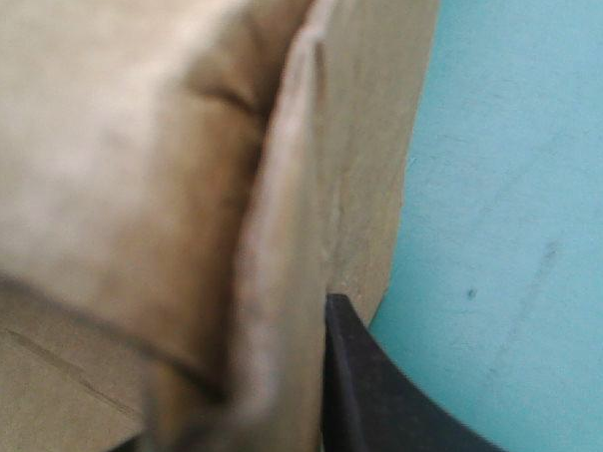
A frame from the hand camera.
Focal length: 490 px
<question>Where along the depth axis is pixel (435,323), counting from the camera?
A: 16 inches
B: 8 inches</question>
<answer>B</answer>
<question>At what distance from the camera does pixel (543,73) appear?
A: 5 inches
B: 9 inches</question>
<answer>B</answer>
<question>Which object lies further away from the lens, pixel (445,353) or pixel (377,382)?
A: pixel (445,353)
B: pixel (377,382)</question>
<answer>A</answer>
